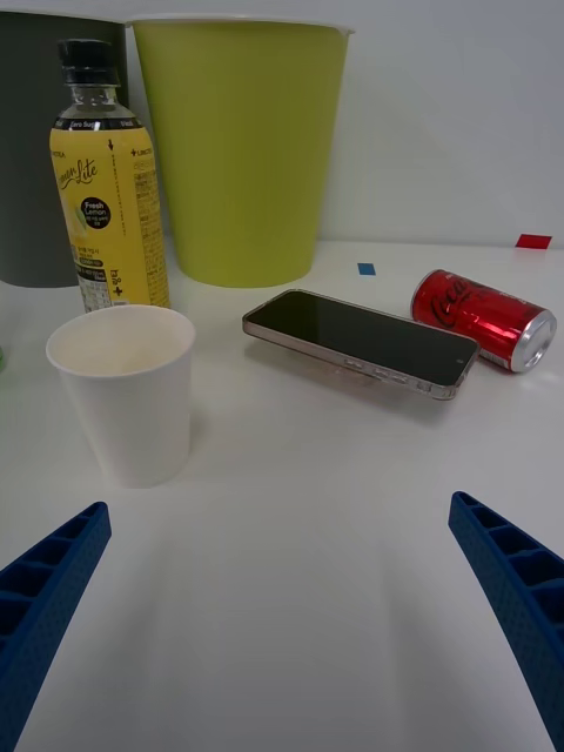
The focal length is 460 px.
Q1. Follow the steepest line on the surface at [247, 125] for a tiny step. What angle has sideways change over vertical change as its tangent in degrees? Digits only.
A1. 8

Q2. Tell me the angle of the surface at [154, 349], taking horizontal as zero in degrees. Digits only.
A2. 85

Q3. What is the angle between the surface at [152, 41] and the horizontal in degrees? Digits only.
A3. 80

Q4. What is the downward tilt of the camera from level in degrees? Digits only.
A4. 34

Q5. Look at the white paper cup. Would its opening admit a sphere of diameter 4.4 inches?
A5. Nope.

